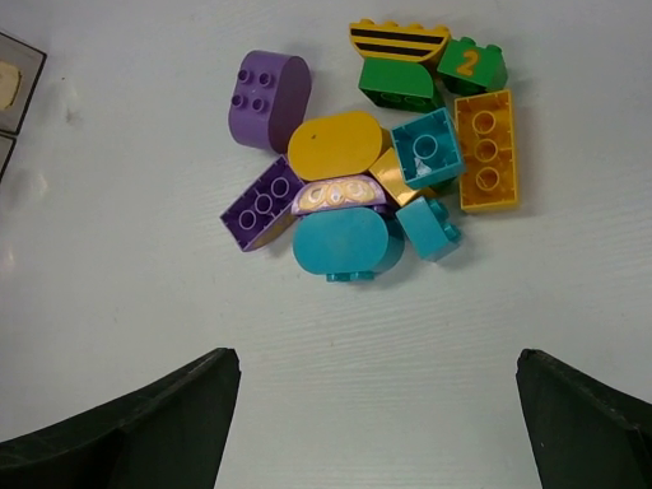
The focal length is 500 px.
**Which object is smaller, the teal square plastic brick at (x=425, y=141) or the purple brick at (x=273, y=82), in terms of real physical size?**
the teal square plastic brick

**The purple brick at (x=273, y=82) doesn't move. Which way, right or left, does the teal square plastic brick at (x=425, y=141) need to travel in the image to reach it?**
left

